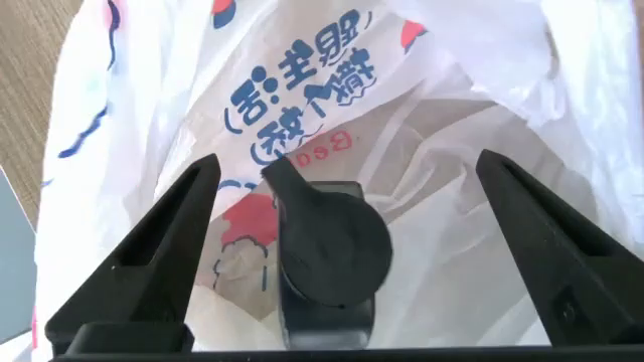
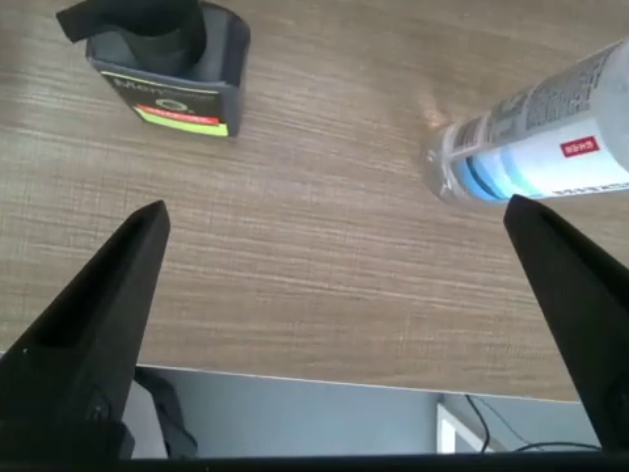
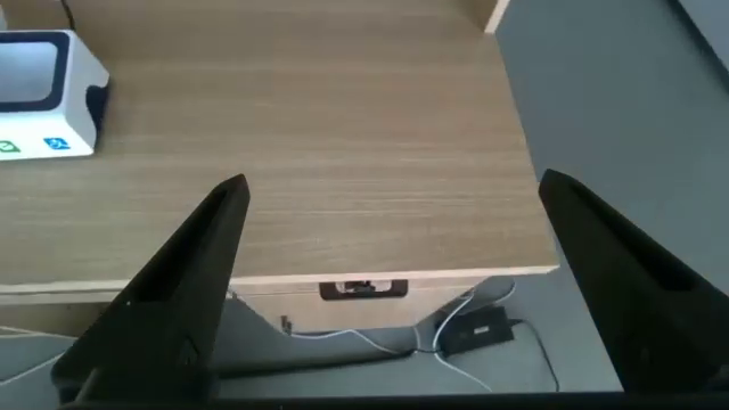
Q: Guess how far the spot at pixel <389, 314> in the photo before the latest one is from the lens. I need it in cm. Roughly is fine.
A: 30
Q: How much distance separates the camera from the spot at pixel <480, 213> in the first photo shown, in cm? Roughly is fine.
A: 23
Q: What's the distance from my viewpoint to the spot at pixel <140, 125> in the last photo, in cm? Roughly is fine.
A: 41
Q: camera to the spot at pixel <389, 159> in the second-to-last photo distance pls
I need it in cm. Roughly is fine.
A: 30
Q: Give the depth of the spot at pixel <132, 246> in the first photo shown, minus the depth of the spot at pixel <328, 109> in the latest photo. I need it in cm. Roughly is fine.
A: -36
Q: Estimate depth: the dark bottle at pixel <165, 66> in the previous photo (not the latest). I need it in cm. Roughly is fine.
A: 16
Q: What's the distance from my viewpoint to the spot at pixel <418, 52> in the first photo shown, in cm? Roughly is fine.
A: 24
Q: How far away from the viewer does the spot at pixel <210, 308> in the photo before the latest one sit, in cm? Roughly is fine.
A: 27
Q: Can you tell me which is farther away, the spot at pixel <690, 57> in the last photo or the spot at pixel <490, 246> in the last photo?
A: spot at pixel <690, 57> in the last photo
